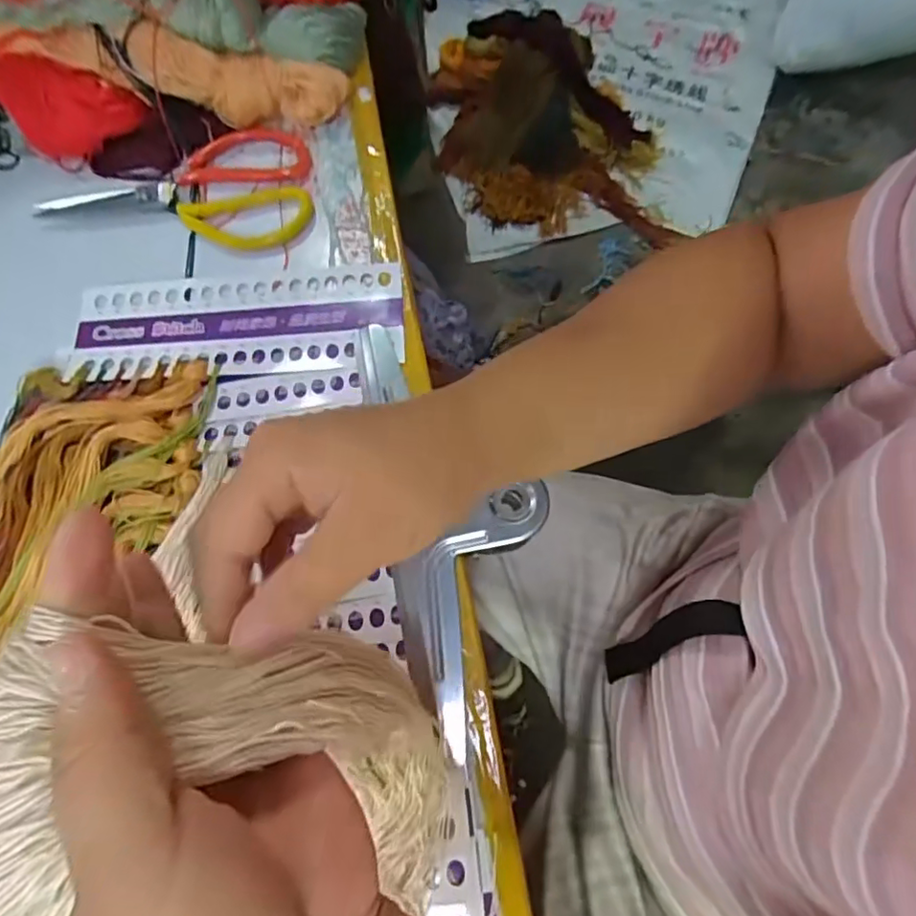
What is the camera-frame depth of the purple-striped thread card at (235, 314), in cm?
43.5
